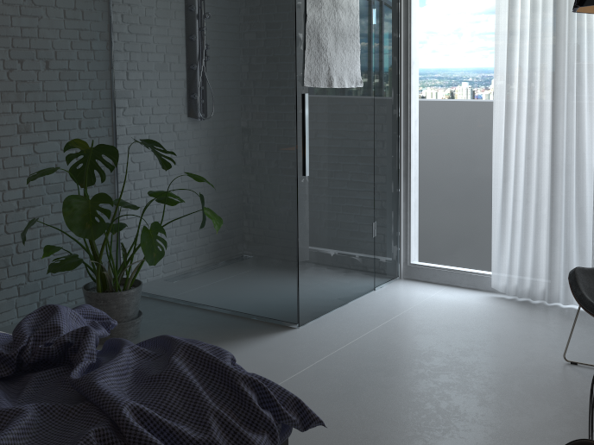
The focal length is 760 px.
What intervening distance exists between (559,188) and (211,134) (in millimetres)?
2046

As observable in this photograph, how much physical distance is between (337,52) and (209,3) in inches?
30.2

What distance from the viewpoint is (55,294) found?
461 centimetres

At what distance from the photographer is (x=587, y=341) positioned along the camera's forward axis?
154 inches

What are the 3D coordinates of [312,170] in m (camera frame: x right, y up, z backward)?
(0.09, 0.29, -4.17)

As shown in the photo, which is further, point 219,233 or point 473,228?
point 473,228

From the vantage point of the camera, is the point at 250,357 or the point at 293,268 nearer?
the point at 250,357

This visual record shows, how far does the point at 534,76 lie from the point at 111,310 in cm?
269

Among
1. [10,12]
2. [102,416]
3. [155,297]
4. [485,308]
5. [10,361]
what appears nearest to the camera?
[102,416]

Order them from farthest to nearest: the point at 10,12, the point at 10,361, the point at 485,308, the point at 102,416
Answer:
the point at 485,308
the point at 10,12
the point at 10,361
the point at 102,416

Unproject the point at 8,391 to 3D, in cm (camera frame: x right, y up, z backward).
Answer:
(-78, -45, -216)

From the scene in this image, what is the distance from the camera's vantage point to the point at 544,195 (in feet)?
14.6

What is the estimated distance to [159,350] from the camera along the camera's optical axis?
2.24m

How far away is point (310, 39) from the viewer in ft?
13.2

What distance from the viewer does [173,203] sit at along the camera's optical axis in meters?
4.21

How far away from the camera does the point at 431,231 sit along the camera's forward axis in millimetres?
5051

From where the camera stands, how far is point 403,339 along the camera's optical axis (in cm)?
401

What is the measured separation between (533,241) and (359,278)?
3.51ft

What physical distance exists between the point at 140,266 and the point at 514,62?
2436mm

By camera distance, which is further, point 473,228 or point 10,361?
point 473,228

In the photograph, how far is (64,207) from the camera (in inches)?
137

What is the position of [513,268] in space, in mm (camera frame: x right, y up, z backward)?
(1316, -280, -4637)

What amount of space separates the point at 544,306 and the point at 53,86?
314 centimetres
